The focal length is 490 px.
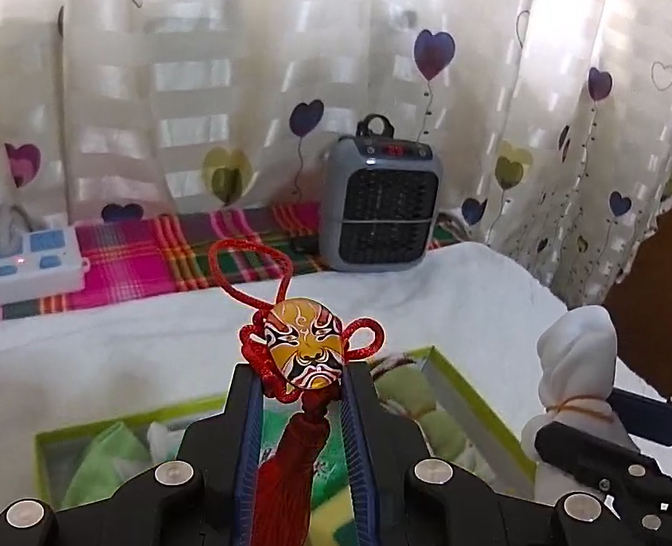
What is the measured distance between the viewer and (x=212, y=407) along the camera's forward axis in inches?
10.95

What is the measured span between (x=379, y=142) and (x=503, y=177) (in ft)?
1.17

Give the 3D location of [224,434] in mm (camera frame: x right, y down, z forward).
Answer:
(-21, 32, 91)

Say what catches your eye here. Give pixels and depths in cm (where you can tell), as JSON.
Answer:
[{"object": "red knot charm", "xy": [299, 388], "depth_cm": 11.7}, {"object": "red tassel", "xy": [271, 515]}]

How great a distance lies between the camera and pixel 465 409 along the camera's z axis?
33.1 centimetres

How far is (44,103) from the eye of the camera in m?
0.38

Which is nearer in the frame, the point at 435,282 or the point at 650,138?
the point at 435,282

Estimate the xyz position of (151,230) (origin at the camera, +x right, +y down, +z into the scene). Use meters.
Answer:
(-0.193, -0.044, 0.489)

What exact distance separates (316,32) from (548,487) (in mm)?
434

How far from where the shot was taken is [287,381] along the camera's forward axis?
11.8 cm

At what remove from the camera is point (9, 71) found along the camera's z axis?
344 millimetres

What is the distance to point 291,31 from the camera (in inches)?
17.11

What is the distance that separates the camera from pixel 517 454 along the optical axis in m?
0.29

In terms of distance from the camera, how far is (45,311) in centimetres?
36.1

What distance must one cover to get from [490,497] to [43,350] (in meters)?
0.34

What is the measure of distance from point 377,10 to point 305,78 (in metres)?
0.12

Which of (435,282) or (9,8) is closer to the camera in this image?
(9,8)

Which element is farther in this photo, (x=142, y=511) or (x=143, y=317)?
(x=143, y=317)
